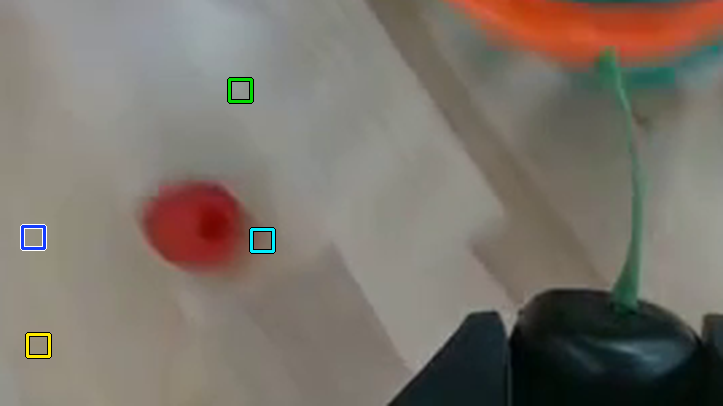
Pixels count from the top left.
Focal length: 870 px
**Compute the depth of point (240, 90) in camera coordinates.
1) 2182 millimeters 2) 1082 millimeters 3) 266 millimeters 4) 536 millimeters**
3

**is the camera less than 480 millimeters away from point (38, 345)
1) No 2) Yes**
2

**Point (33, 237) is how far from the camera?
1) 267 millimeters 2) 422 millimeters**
1

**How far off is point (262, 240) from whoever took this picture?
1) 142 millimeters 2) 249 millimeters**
2

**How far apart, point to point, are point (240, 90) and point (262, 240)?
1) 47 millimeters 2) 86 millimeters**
1

